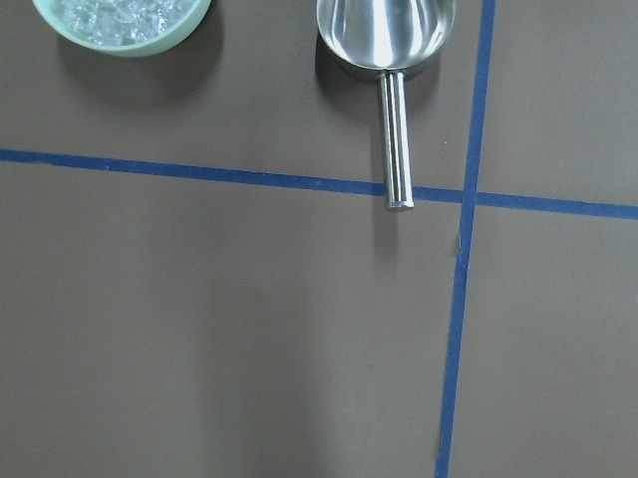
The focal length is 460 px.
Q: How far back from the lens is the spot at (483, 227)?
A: 35.8 cm
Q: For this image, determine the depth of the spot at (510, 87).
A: 35.7 cm
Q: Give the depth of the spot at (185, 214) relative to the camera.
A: 36.9 cm
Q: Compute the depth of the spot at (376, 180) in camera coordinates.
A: 36.2 cm
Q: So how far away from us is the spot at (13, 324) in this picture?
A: 37.6 cm
